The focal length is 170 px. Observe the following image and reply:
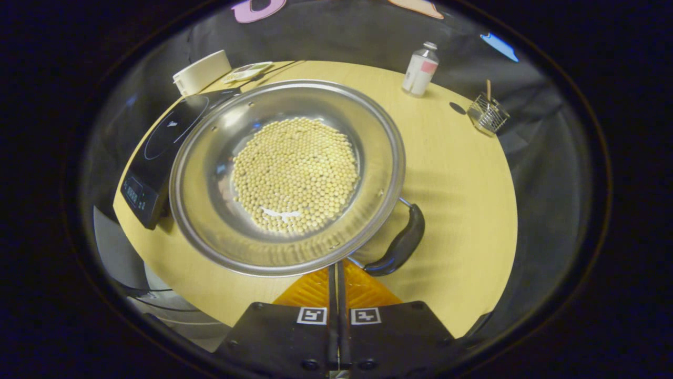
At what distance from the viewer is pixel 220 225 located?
0.16 m

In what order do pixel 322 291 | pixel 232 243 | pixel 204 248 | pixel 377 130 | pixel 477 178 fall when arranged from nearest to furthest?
1. pixel 322 291
2. pixel 204 248
3. pixel 232 243
4. pixel 377 130
5. pixel 477 178

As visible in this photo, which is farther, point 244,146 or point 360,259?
point 244,146

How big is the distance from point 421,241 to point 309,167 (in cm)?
18.3

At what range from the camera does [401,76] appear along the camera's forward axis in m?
0.39

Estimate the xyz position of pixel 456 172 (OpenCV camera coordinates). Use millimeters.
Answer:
(209, -43, 242)

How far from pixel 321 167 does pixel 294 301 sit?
16.9 centimetres

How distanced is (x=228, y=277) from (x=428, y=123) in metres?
0.46

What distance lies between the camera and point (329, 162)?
0.21 meters

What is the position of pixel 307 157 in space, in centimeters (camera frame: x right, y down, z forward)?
(-3.8, -5.4, 21.1)

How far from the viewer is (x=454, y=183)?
0.764 ft

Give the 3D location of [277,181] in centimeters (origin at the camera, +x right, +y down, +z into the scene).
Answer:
(-7.5, -1.8, 20.0)

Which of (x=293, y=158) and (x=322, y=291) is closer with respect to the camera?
(x=322, y=291)

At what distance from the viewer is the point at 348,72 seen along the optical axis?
368 mm

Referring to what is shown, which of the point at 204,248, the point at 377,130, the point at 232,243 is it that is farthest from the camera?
the point at 377,130

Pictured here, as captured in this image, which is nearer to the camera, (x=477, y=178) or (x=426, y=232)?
(x=426, y=232)

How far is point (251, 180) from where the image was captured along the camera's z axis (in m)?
0.20

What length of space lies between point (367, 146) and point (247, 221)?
0.18m

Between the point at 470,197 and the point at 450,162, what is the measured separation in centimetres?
7.8

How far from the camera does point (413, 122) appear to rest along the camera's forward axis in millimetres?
285

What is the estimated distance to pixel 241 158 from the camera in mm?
206

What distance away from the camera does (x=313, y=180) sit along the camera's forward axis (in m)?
0.20

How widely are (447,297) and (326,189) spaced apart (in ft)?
0.82
